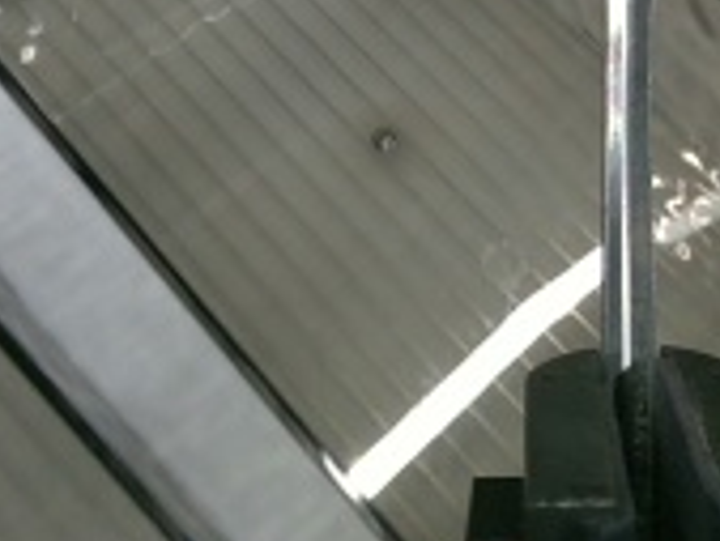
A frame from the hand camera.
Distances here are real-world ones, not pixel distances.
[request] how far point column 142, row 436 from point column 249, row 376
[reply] 3.2 centimetres
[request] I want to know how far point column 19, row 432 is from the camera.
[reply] 26.6 centimetres
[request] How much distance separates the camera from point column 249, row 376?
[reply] 26.7 centimetres
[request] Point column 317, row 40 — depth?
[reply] 31.3 centimetres
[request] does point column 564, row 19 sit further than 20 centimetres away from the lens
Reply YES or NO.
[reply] YES
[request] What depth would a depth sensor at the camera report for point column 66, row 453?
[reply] 26.2 centimetres
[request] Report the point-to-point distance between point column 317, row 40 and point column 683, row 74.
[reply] 11.8 centimetres
